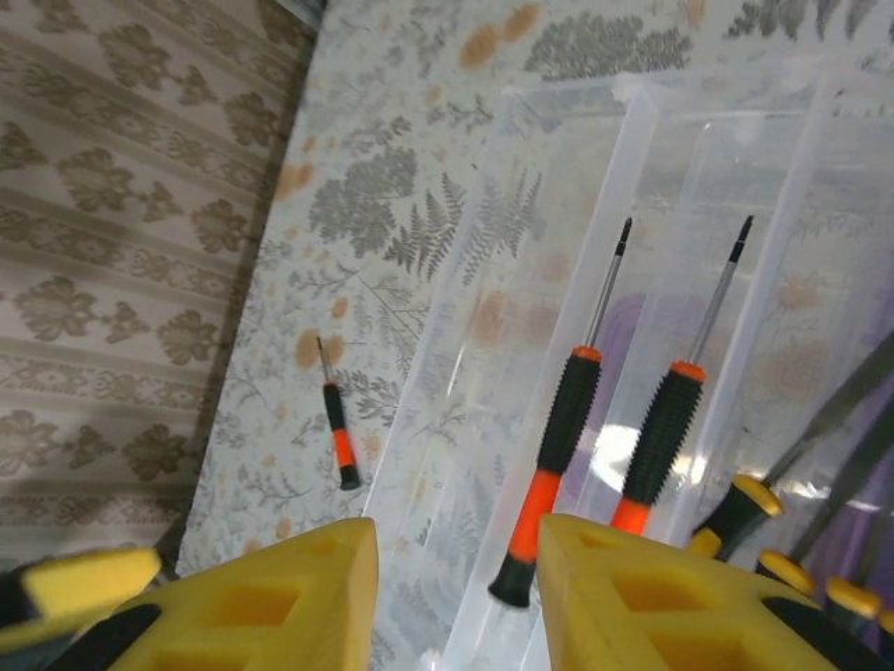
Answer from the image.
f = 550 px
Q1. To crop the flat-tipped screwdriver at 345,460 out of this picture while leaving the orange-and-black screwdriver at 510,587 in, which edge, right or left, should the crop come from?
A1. left

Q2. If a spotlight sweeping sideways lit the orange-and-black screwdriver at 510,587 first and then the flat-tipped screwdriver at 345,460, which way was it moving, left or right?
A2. left

